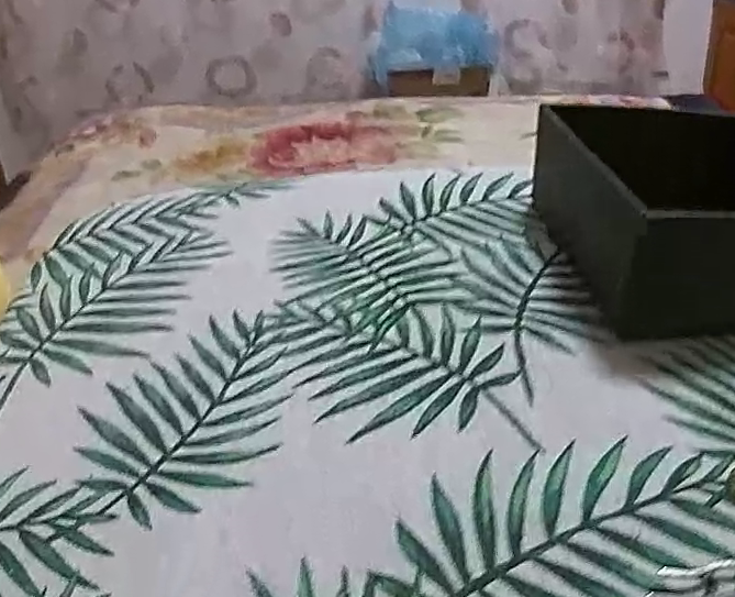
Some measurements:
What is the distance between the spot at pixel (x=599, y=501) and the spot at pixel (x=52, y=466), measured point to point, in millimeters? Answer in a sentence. The estimated distance from the spot at pixel (x=52, y=466) to the spot at pixel (x=599, y=501) is 182 millimeters.
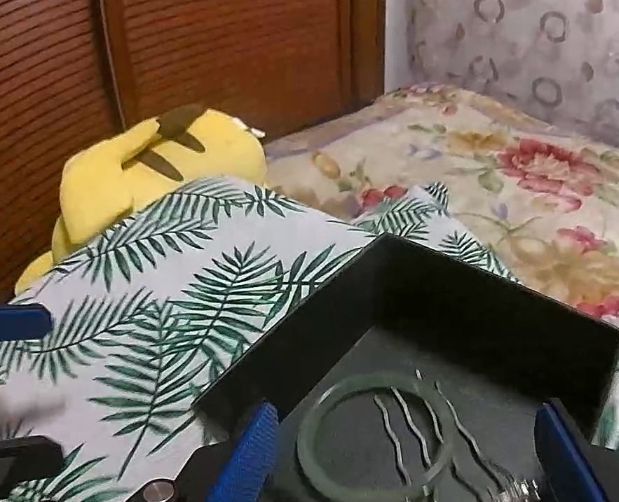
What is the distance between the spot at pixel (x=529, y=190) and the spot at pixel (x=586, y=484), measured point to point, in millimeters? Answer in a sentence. The estimated distance from the spot at pixel (x=586, y=484) to the spot at pixel (x=529, y=190) is 920 millimeters.
